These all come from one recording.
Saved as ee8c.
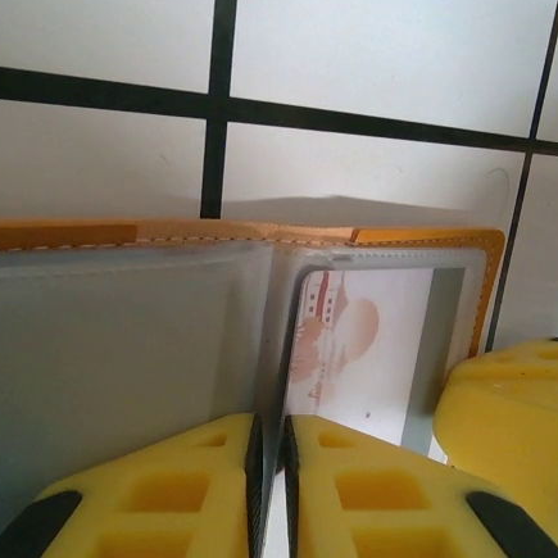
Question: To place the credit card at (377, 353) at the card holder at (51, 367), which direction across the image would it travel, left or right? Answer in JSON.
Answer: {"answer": "left"}

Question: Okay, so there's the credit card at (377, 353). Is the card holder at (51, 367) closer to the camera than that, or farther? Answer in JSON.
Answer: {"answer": "closer"}

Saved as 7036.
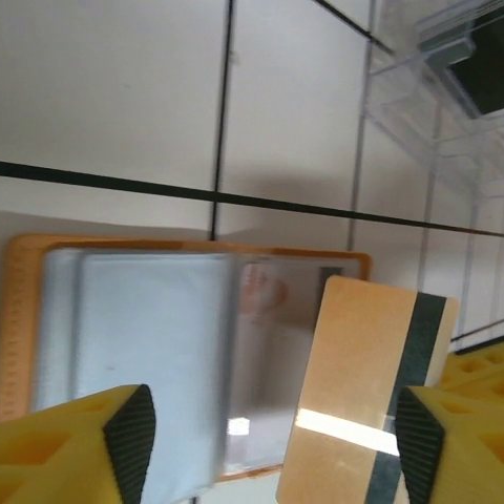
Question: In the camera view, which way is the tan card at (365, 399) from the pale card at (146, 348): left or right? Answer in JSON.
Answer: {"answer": "right"}

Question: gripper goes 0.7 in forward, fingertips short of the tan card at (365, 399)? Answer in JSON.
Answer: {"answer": true}

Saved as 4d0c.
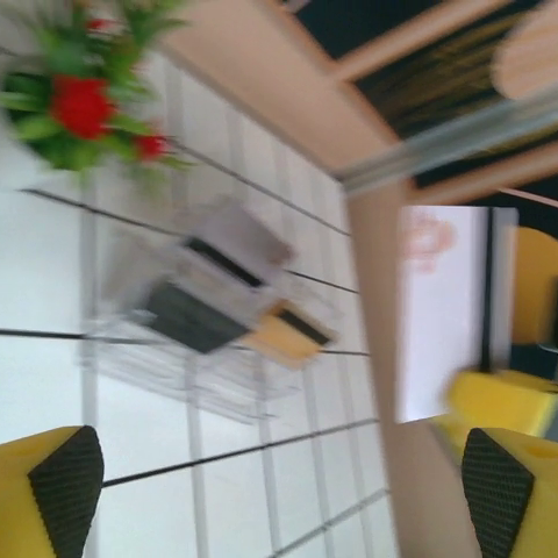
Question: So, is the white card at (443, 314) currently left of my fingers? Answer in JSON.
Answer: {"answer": false}

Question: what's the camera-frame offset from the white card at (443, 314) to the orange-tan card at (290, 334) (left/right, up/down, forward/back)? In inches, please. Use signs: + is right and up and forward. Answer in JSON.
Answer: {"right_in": -2.2, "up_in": -1.3, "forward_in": 8.7}

